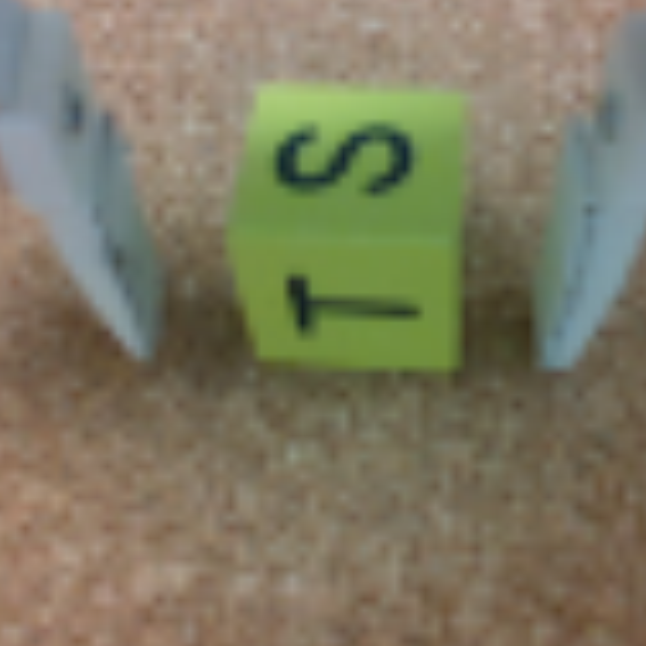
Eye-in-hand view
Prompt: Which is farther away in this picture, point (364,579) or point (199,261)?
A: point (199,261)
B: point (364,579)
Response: A

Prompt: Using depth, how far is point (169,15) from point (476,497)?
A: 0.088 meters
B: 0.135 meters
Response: B

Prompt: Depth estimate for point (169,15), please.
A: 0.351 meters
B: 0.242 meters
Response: B

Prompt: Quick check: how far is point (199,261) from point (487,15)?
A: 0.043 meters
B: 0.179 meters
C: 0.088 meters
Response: C

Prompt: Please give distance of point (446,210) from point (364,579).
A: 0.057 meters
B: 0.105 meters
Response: A

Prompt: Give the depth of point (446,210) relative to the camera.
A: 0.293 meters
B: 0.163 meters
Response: B

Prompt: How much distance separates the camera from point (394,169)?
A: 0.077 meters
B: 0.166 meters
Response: B

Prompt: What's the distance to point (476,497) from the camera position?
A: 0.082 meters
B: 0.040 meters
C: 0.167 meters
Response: C

